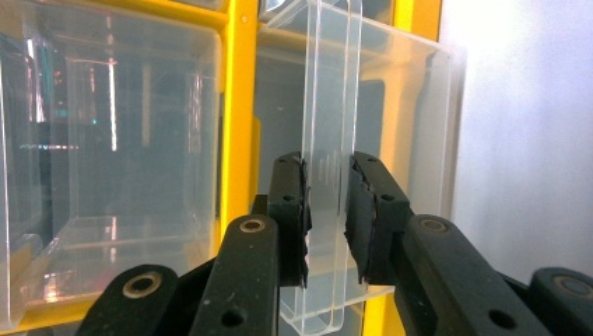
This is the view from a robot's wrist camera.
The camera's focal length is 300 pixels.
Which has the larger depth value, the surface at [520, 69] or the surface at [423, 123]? surface at [423, 123]
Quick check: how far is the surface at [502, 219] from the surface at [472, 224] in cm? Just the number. 1.6
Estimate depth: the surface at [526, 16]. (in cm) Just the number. 13.5
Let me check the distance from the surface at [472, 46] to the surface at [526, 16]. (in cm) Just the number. 2.5
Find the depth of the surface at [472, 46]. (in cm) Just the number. 15.7
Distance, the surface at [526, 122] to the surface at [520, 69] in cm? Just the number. 2.5
